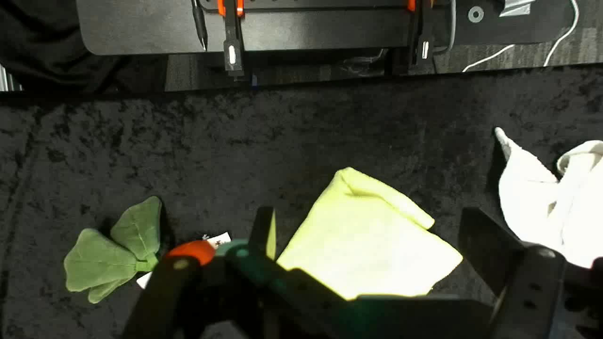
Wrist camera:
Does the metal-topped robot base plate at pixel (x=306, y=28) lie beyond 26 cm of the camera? Yes.
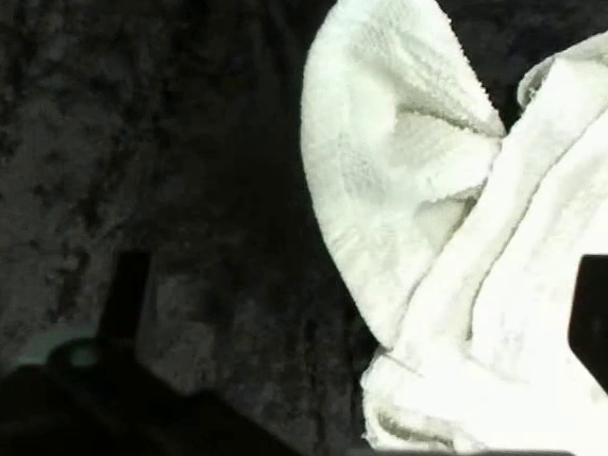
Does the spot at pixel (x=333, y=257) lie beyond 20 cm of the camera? Yes.
